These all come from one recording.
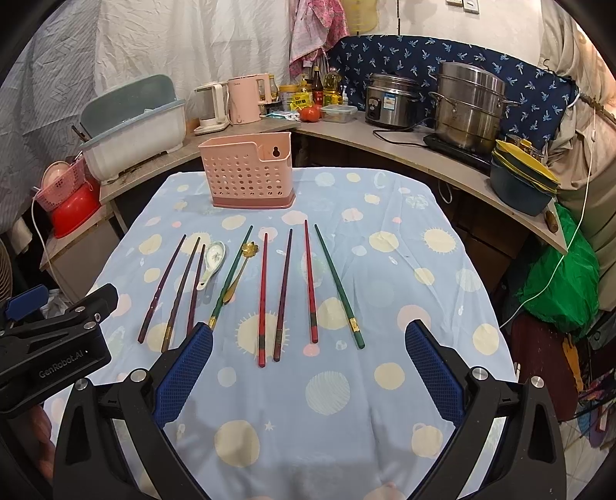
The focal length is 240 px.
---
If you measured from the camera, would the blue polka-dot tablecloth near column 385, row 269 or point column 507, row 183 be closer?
the blue polka-dot tablecloth near column 385, row 269
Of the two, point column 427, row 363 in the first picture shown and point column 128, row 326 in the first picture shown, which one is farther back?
point column 128, row 326 in the first picture shown
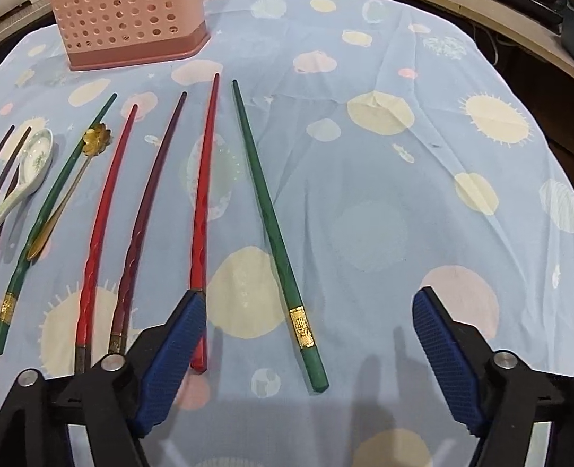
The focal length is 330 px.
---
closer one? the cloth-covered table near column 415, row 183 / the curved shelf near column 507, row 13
the cloth-covered table
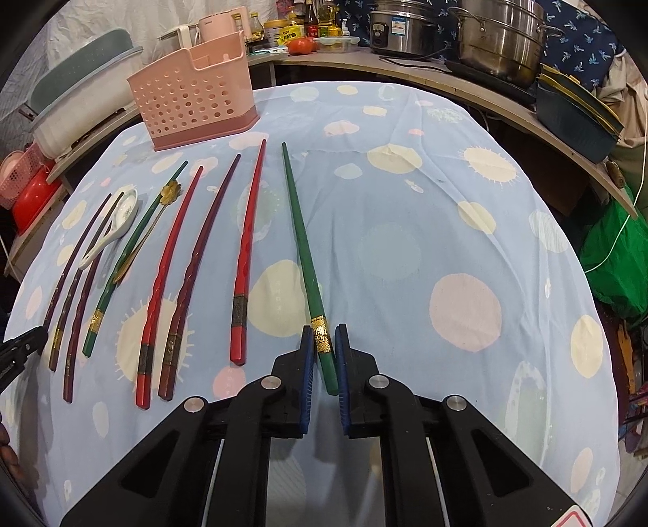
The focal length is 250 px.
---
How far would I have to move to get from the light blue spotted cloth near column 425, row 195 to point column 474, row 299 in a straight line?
9.1 centimetres
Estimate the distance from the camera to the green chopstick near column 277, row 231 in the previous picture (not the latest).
17.7 centimetres
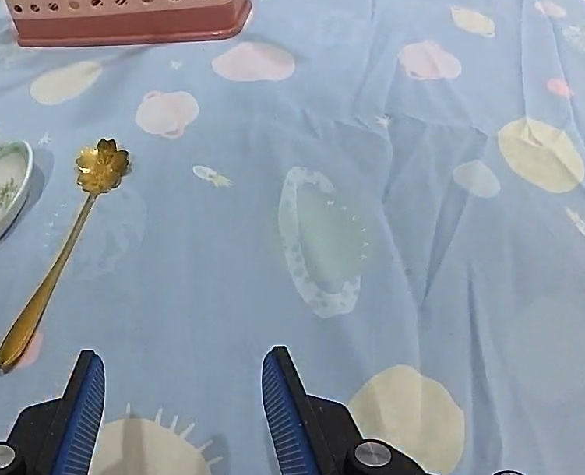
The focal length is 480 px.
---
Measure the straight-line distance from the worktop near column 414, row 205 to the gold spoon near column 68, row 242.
15.5 centimetres
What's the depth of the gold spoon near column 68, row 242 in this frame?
19.8 centimetres
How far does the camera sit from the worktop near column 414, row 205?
20.9 centimetres
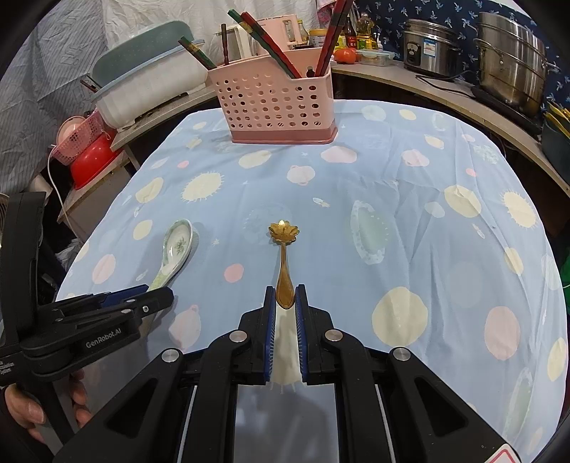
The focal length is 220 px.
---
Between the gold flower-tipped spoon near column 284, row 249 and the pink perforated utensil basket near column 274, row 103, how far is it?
22.4 centimetres
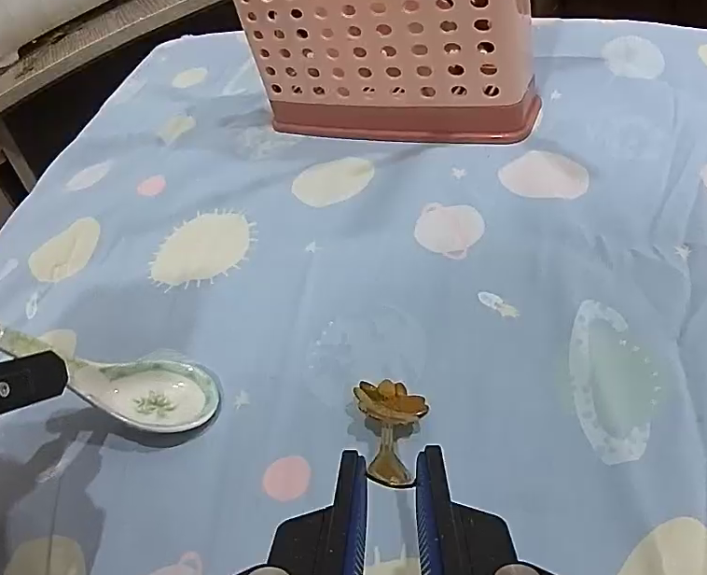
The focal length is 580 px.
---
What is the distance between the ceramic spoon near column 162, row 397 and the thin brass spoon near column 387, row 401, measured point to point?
10.4 centimetres
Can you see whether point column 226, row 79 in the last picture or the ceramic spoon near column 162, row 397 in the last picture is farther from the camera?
point column 226, row 79 in the last picture
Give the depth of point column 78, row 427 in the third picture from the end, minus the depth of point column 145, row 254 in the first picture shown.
-30.4 centimetres
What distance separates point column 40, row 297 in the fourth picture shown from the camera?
17.9 centimetres
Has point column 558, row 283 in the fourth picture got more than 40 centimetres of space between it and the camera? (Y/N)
N
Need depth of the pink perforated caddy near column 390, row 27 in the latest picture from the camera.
31.1 centimetres
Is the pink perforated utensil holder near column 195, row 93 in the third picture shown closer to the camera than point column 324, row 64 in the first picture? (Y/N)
Y
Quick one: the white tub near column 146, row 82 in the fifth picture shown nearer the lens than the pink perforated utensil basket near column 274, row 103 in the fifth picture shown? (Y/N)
N
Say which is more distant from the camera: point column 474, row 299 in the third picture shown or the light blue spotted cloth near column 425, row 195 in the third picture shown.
the light blue spotted cloth near column 425, row 195 in the third picture shown
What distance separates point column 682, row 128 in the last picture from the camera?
30.7 centimetres
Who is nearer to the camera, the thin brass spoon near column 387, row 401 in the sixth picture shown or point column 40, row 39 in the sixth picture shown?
the thin brass spoon near column 387, row 401 in the sixth picture shown
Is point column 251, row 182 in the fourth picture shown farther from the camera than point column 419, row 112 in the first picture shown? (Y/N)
N
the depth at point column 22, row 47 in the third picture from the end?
31.6 centimetres
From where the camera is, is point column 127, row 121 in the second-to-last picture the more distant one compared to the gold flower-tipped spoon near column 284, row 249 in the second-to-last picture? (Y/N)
Y
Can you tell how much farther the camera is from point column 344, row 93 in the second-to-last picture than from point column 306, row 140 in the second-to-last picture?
47.8 centimetres
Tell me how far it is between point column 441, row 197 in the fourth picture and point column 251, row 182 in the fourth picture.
8.7 centimetres
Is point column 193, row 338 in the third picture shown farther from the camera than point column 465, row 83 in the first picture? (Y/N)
N
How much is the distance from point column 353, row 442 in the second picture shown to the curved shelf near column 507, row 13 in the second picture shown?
71.1 centimetres
